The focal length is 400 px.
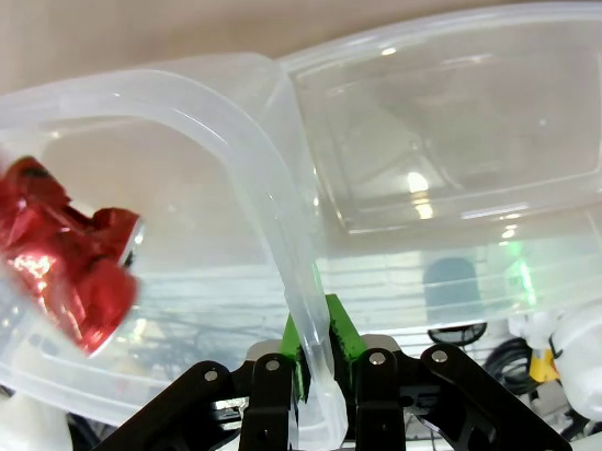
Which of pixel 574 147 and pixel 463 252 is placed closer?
pixel 574 147

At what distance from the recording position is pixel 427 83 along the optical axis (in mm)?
274

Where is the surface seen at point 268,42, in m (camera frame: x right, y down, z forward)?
(-0.025, -0.136, 0.274)

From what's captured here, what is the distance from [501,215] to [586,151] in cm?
9.8

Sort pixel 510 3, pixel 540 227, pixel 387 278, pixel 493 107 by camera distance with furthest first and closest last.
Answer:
1. pixel 387 278
2. pixel 540 227
3. pixel 493 107
4. pixel 510 3

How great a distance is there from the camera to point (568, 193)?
30.1 centimetres

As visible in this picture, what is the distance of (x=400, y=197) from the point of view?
0.334 metres

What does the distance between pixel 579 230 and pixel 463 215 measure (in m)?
0.128

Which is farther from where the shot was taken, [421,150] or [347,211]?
[347,211]

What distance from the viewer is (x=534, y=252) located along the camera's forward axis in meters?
0.344

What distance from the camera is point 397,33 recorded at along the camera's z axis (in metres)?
0.256

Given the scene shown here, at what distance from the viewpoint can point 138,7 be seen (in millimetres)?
267

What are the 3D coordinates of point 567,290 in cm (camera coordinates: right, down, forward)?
(29.4, 7.2, 36.8)

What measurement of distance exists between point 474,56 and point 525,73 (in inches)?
1.74

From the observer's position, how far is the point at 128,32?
28.0 cm

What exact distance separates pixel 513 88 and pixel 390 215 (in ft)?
0.499

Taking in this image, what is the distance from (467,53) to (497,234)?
17.0 cm

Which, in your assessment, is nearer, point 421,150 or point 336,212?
point 421,150

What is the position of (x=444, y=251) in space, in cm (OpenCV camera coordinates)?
(13.6, 2.4, 35.9)

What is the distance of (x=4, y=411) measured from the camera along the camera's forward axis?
1.404 feet

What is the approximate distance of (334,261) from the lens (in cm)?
38.5

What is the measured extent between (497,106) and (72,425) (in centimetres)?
67.6

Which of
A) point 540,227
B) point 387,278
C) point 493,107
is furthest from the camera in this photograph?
point 387,278
